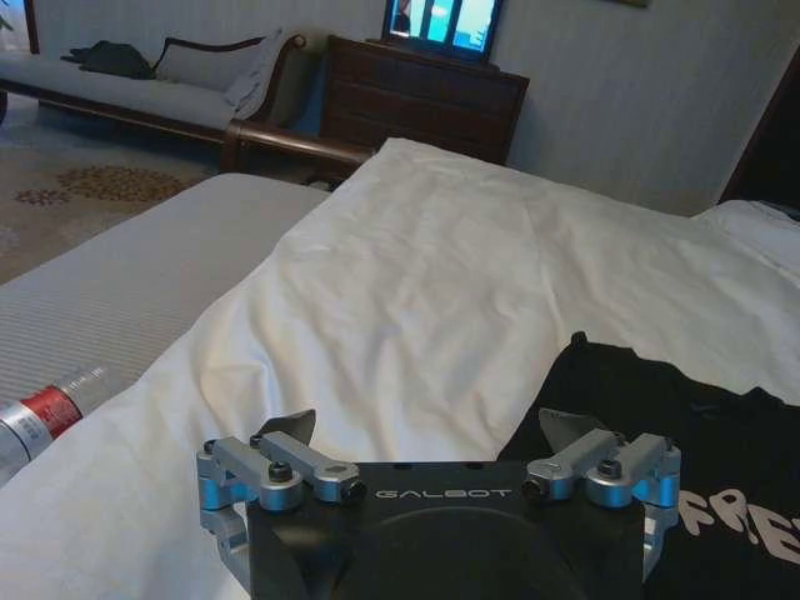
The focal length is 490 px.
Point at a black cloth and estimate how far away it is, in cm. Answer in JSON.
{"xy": [106, 56], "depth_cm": 299.2}
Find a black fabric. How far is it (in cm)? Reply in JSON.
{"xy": [731, 546], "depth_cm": 37.3}
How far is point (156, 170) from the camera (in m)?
2.748
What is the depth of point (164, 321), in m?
0.783
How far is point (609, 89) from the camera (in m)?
3.091
